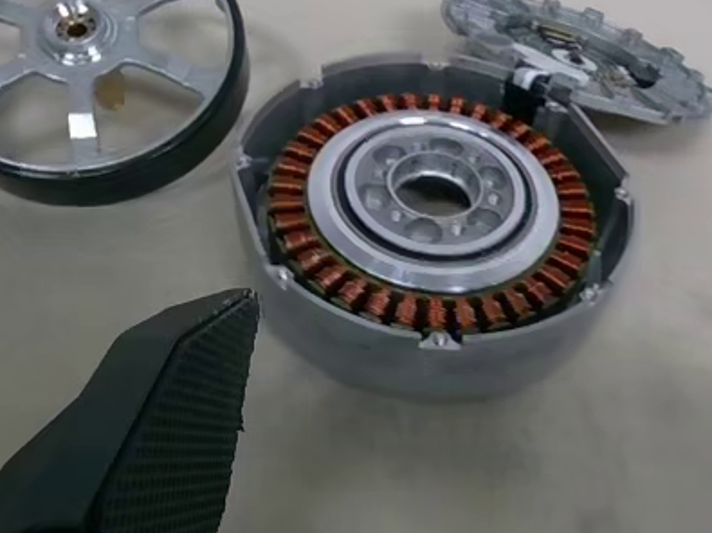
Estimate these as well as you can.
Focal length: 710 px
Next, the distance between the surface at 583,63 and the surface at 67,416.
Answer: approx. 6.3 inches
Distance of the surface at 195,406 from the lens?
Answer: approx. 3.1 inches
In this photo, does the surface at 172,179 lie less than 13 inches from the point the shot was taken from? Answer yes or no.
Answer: yes
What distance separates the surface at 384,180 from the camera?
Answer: approx. 6.4 inches
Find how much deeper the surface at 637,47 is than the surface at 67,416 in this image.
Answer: approx. 4.6 inches
